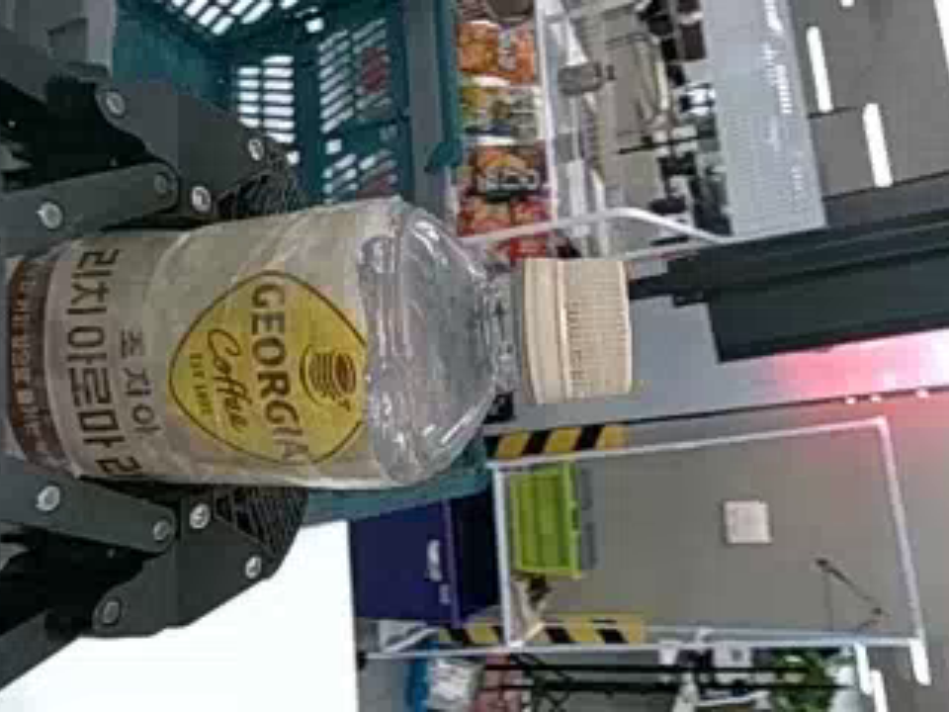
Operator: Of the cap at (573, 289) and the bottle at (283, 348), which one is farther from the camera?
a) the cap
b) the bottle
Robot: a
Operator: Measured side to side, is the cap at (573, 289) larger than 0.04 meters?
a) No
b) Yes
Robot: a
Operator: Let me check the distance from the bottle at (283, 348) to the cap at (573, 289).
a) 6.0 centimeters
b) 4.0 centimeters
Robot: a
